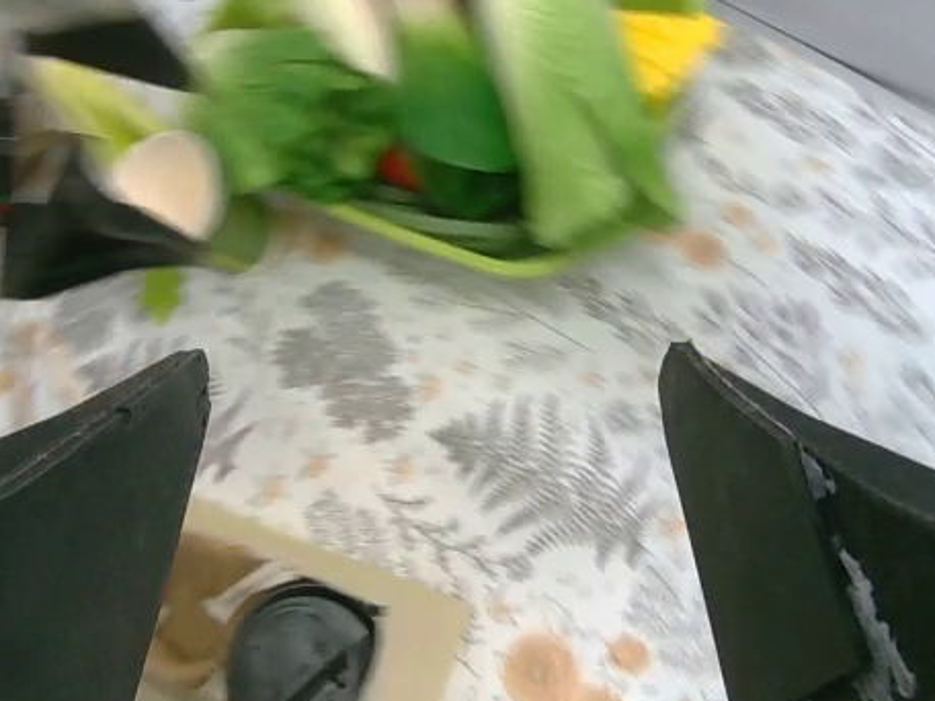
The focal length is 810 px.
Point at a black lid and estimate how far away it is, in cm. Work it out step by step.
Location: (302, 650)
Endpoints: (231, 647), (360, 690)
Span in pixels = √((360 − 231)² + (690 − 647)²) = 136 px
True span ≈ 6.7 cm
Depth = focal length × true span ÷ span in pixels = 810 × 6.7 ÷ 136 = 39.9 cm
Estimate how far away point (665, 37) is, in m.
0.516
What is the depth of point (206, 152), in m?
0.531
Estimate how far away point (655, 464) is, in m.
0.527
